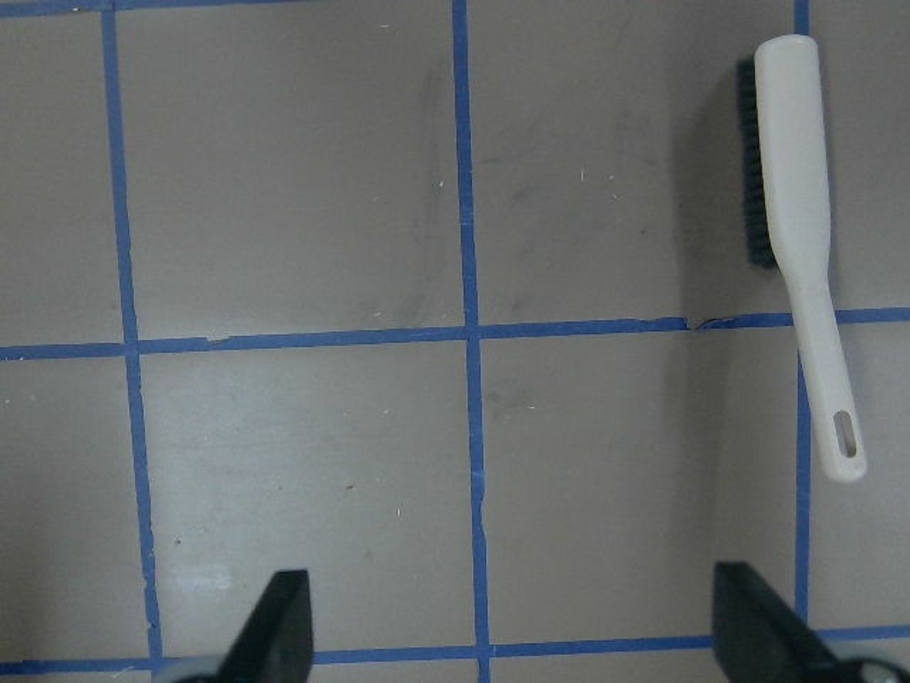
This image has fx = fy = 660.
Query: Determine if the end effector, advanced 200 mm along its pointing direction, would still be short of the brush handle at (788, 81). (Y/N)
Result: Y
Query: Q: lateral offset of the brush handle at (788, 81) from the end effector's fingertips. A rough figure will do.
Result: right 192 mm
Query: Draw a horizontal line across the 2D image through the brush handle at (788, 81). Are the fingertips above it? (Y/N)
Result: N
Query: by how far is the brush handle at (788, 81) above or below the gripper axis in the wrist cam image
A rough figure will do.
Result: up 194 mm
